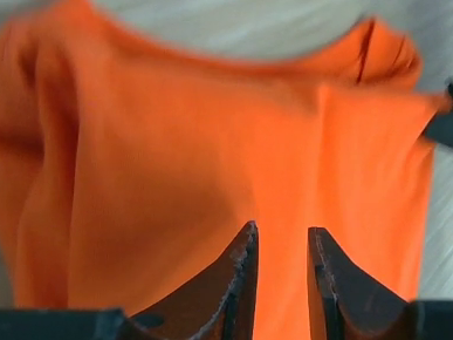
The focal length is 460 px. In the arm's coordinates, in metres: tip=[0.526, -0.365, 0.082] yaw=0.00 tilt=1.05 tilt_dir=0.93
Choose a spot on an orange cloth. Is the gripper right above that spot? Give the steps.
Orange cloth: at (212, 160)
Spot straight below the gripper: (214, 214)
Offset right in the image ≈ -0.001 m
Offset up in the image ≈ 0.021 m
Image right, in the arm's axes = (cos(yaw), sin(yaw)) = (cos(0.00), sin(0.00)) = (1.000, 0.000)
Image up, in the arm's axes = (-sin(yaw), cos(yaw)) = (0.000, 1.000)
Move = offset right · image right + offset up · image up = -0.001 · (1.000, 0.000) + 0.021 · (0.000, 1.000) = (-0.001, 0.021) m
New position = tip + move = (0.526, -0.365) + (-0.001, 0.021) = (0.525, -0.344) m
Length of the move = √((-0.001)² + 0.021²) = 0.021 m
Lined up (within 0.02 m)? 0.021 ≥ 0.02, so no
